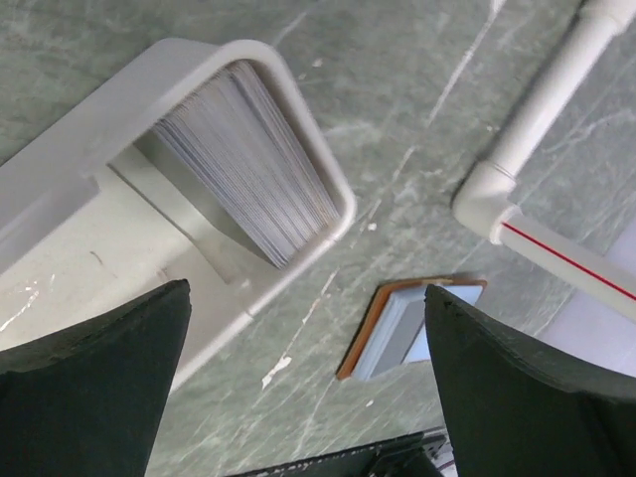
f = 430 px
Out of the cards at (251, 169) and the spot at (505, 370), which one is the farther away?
cards at (251, 169)
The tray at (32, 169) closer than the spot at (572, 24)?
Yes
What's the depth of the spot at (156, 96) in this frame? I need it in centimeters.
13.0
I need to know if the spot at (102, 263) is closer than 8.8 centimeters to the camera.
No
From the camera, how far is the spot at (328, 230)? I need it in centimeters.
19.2
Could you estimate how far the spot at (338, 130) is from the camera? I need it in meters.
0.244
